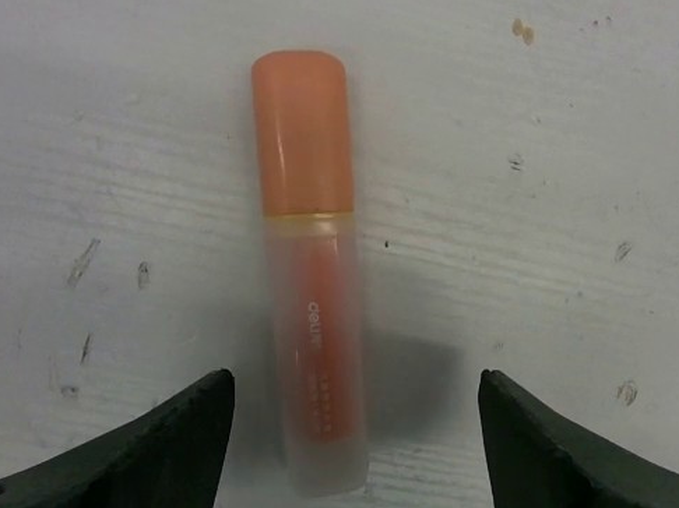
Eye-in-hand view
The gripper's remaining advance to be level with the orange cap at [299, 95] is 47 millimetres.
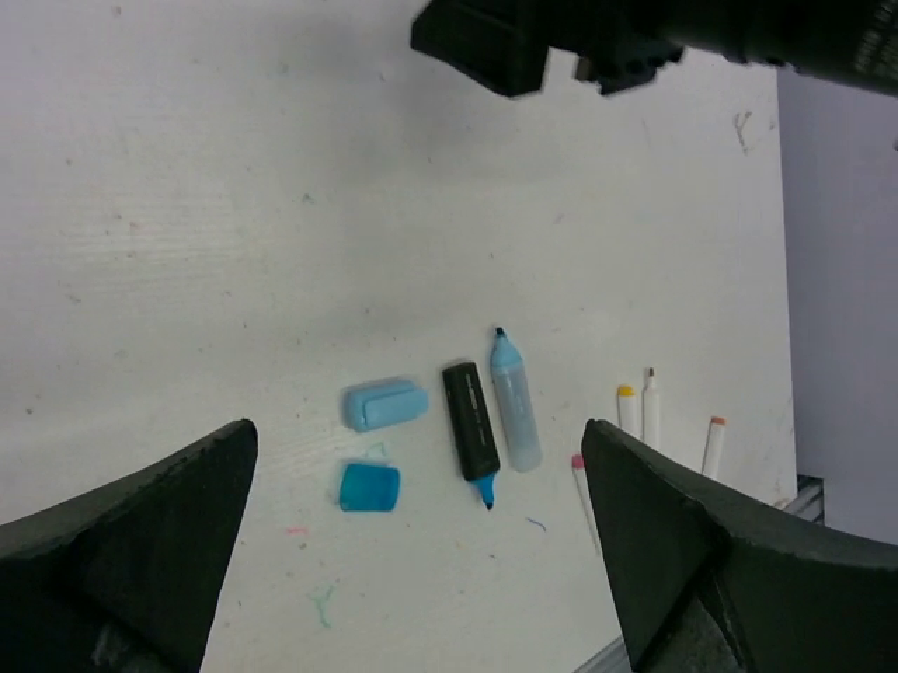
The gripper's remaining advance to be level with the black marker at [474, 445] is 103 millimetres.
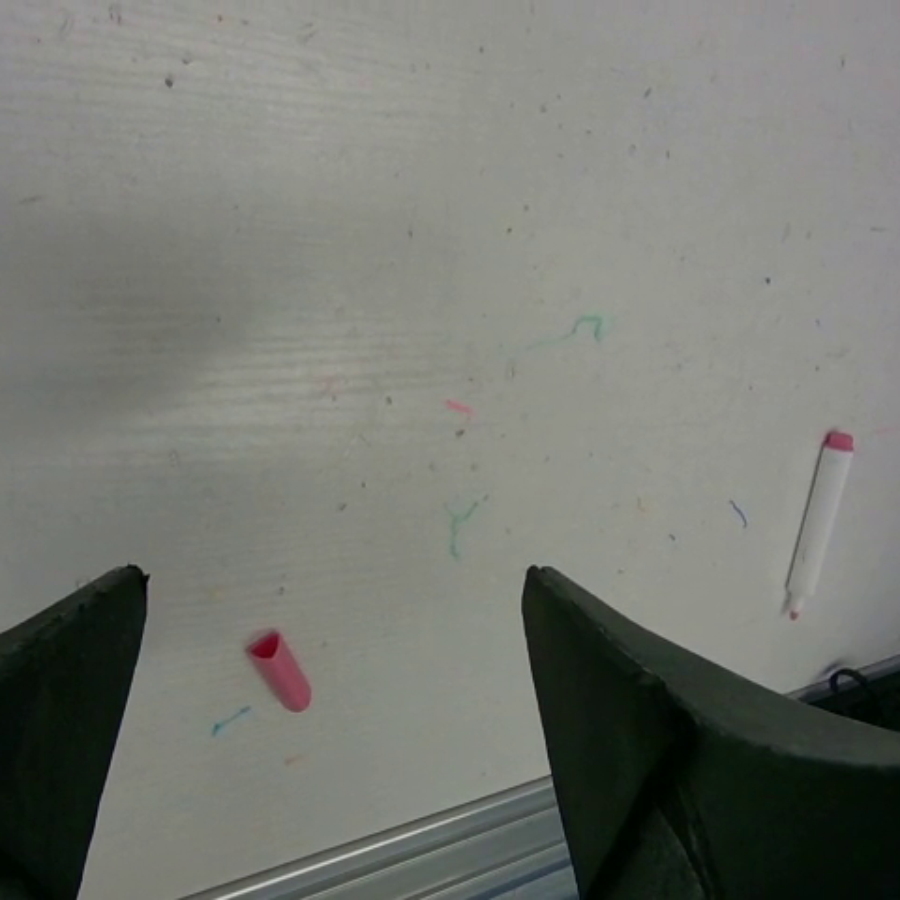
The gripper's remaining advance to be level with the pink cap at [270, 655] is 38 millimetres.
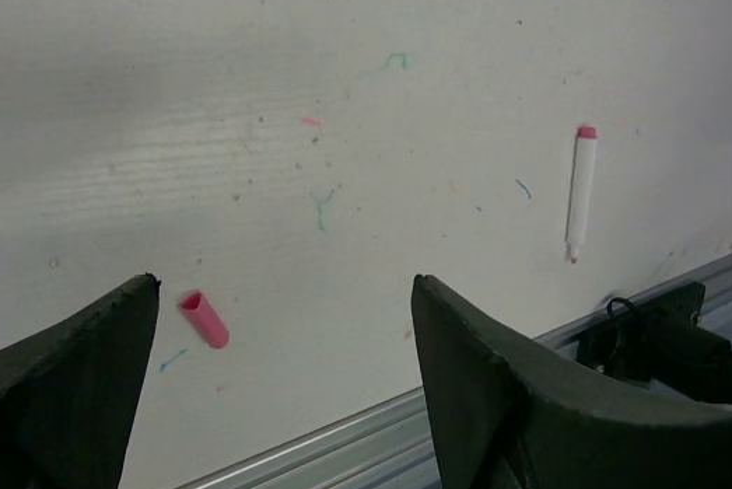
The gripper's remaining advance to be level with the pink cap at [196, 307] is 58 millimetres.
